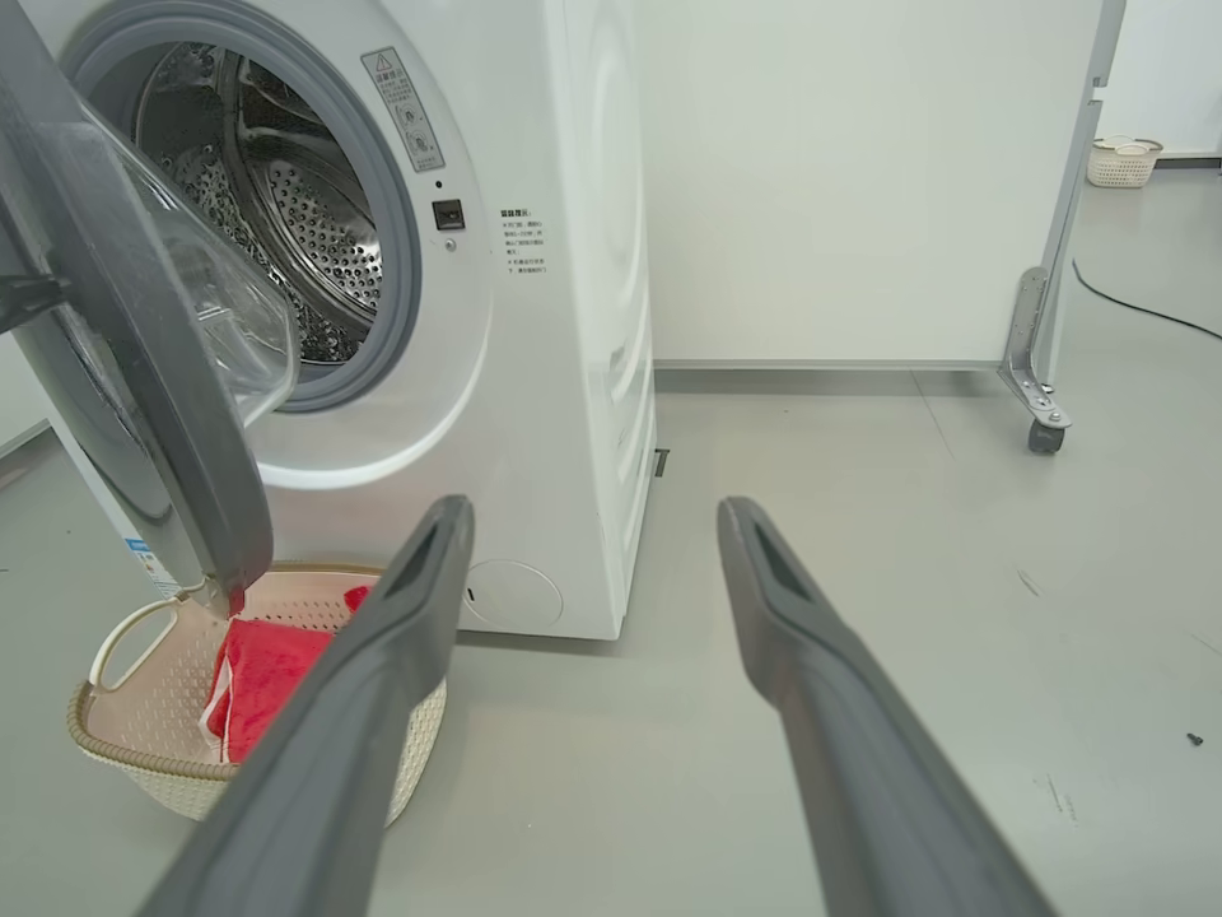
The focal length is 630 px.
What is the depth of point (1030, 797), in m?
0.47
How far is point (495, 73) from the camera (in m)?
0.37
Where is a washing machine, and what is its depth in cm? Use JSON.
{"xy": [386, 138], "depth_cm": 41.3}
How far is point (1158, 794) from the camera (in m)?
0.46
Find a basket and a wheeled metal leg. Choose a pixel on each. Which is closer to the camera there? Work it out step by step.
Basket: pixel (131, 717), depth ≈ 53.4 cm
Wheeled metal leg: pixel (1048, 431), depth ≈ 84.4 cm
Comparison: 53.4 < 84.4
Answer: basket
